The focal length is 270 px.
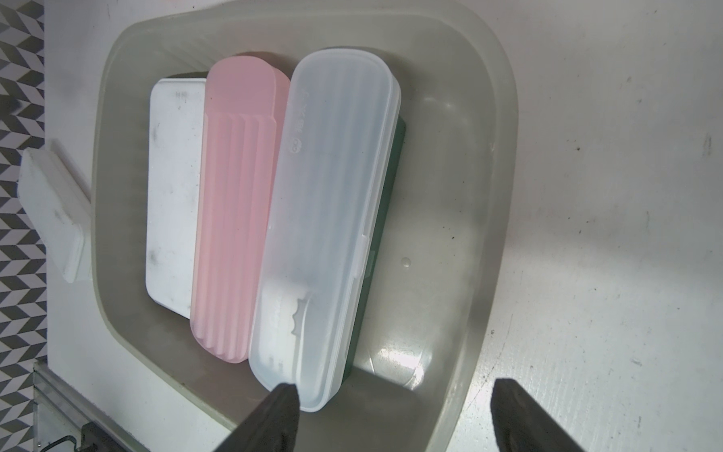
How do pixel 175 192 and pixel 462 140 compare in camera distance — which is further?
pixel 175 192

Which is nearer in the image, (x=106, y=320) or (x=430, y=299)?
(x=430, y=299)

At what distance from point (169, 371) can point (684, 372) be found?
329mm

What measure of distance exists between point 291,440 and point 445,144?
167mm

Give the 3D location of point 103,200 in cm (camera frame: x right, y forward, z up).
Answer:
(-24.1, 25.7, 2.2)

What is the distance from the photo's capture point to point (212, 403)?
19.5 cm

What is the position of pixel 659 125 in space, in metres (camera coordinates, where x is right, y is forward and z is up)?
(0.152, 0.137, 0.048)

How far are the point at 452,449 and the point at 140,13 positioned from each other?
495 mm

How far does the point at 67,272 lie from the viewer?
38.4 centimetres

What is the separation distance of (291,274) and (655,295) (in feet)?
0.672

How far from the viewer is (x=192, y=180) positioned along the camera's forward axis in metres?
0.232

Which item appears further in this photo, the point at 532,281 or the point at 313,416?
the point at 313,416

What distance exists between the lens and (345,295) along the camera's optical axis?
6.60 inches

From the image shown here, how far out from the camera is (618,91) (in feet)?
0.469

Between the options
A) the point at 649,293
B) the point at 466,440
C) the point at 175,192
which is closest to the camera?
the point at 649,293

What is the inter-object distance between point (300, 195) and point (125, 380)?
0.385m

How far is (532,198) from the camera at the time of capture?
0.160 metres

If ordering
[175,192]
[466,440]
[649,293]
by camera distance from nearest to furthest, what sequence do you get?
[649,293]
[466,440]
[175,192]

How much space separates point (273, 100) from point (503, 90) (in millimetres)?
143

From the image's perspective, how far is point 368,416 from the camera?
0.191 meters

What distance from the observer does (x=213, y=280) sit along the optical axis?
0.715ft

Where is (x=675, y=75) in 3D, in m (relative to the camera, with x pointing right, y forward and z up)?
(0.157, 0.134, 0.070)

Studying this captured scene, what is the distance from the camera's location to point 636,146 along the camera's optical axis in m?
0.141
